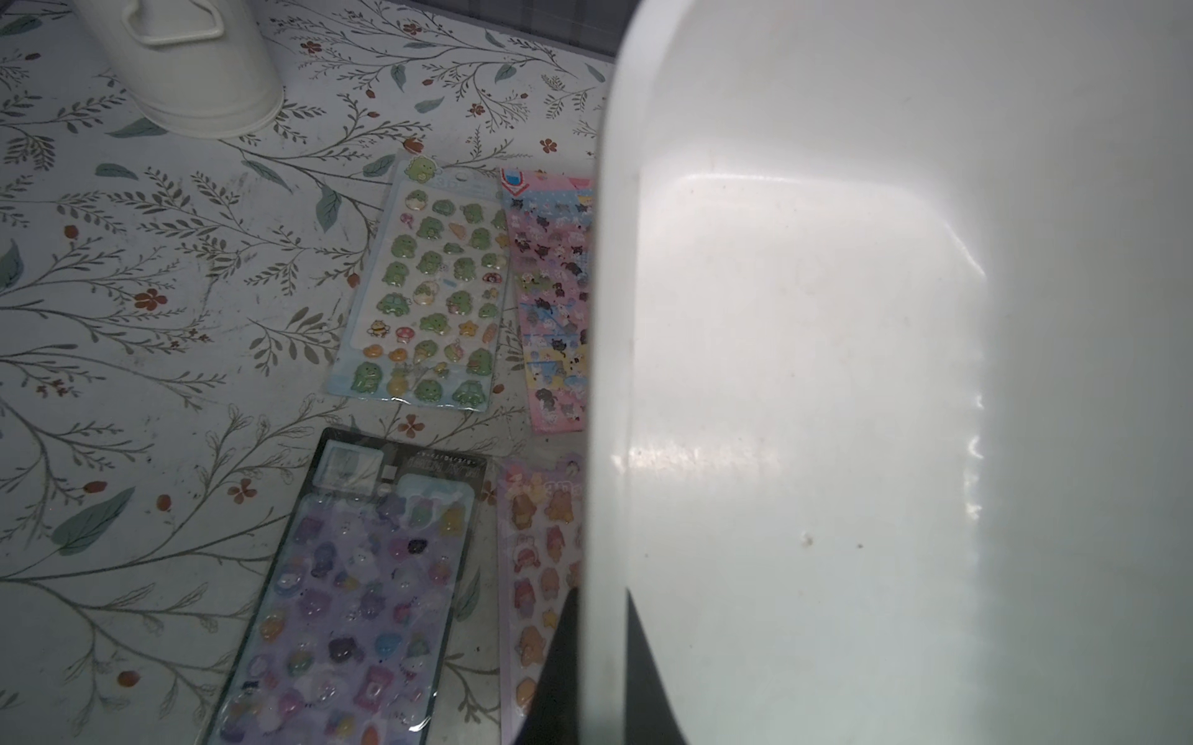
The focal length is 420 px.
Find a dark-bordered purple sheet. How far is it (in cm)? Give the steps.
Pixel: (361, 594)
Edges: (266, 585), (448, 623)
Apparent span = √((448 - 266)² + (623 - 585)²) = 186 px
Actual span ≈ 9.0 cm
Distance from the camera = focal length · actual span / apparent span = 420 · 9.0 / 186 = 20.3 cm
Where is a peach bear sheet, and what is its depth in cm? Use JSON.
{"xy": [542, 567], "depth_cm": 24.4}
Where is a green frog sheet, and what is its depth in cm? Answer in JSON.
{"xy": [439, 290], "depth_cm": 29.8}
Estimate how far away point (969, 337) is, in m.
0.13
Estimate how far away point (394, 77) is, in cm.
36.8
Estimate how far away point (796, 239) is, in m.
0.12
